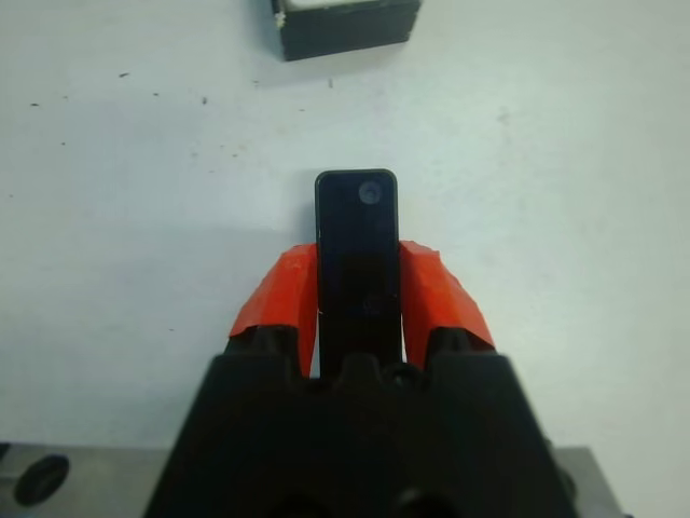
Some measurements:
Give me the range from the camera to the spot at (623, 496). (Unit: cm)
=> Roughly 14.5 cm
closest to cam between the spot at (320, 261) and the spot at (601, 431)?
=> The spot at (320, 261)
In three-dimensional space, how far apart are the spot at (623, 496) and the spot at (320, 261), in cm?
=> Roughly 17.6 cm
what depth is the spot at (534, 314) at
(Unit: cm)
=> Roughly 13.4 cm
what is distance between the spot at (396, 40) and the spot at (534, 314)
(Unit: cm)
=> Roughly 11.9 cm
The spot at (396, 40) — depth, in cm?
=> Roughly 11.7 cm
Find the depth of the spot at (16, 150). (Unit: cm)
=> Roughly 11.5 cm
how far the spot at (601, 431) from the spot at (128, 397)
(Unit: cm)
=> Roughly 19.9 cm
